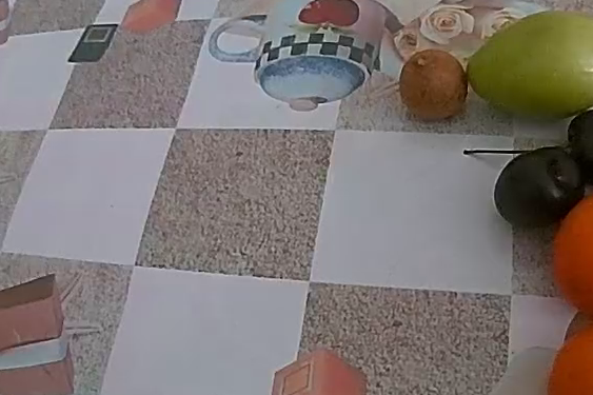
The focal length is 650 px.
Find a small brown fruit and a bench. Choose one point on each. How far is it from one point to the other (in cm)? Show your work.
Small brown fruit: pixel (430, 82), depth ≈ 22.2 cm
Bench: pixel (127, 201), depth ≈ 24.5 cm
Offset in the image plane ≈ 12.1 cm
Depth offset = 24.5 − 22.2 = 2.3 cm
Straight-line distance = √(offset in the image plane² + depth offset²) = √(12.1² + 2.3²) = 12.3 cm
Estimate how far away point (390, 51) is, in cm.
25.7
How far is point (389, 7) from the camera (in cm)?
26.9
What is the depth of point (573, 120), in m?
0.214
